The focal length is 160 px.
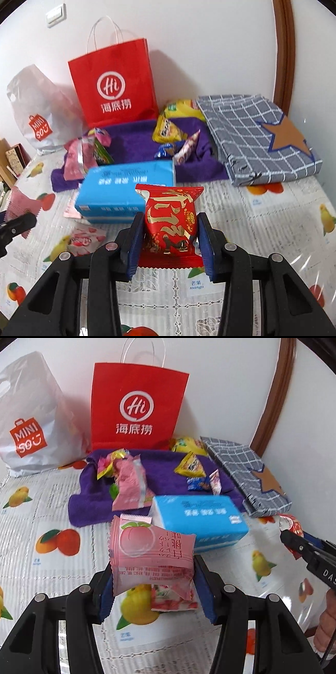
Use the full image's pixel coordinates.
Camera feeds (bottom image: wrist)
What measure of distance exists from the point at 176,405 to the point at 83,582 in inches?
17.02

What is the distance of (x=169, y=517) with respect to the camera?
0.222 metres

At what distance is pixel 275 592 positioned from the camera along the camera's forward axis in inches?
8.81

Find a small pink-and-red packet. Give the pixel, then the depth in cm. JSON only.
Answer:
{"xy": [173, 599], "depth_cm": 17.7}

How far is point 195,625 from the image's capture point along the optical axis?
166mm

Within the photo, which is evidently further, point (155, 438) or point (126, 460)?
point (155, 438)

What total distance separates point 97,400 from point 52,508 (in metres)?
0.265

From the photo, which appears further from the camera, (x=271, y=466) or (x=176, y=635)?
(x=271, y=466)

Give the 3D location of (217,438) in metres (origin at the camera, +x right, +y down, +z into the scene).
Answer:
(0.208, -0.283, 0.600)

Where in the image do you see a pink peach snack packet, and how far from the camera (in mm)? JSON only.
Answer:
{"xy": [152, 547], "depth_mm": 94}

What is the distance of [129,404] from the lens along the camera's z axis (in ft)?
1.066

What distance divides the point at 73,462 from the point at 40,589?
0.335m

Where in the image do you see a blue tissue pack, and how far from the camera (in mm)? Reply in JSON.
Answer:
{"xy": [201, 519], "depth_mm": 233}

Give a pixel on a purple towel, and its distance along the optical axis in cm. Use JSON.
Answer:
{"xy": [159, 472], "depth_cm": 40.1}

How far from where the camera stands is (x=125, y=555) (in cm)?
9.0

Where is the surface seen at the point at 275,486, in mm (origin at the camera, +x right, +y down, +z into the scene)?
(389, -76, 474)

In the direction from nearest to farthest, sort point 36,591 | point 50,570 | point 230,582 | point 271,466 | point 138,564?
point 138,564, point 36,591, point 50,570, point 230,582, point 271,466

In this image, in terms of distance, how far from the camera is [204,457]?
1.532 ft

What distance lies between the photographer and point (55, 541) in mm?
205

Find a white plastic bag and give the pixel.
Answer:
(30, 423)

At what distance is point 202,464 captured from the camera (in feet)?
1.497

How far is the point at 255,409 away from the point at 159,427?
1.611ft

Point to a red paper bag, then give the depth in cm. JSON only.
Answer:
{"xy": [138, 405], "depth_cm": 33.3}
